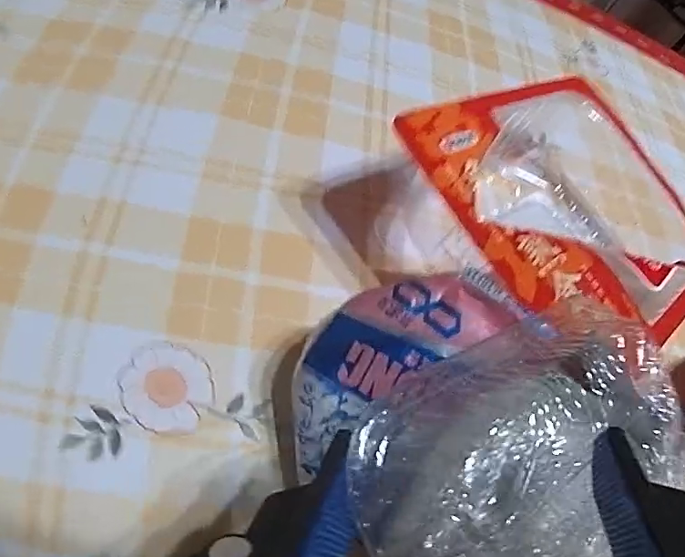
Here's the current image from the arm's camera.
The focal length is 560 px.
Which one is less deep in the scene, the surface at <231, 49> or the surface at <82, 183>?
The surface at <82, 183>.

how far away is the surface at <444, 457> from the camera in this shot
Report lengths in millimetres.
Roughly 117 millimetres.

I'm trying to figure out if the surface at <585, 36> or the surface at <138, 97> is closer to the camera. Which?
The surface at <138, 97>.

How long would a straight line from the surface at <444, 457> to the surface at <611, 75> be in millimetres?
Roughly 392 millimetres.

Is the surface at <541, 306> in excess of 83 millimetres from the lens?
Yes.

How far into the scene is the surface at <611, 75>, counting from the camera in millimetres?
Roughly 394 millimetres.

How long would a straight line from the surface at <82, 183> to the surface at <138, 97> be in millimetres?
Roughly 52 millimetres.

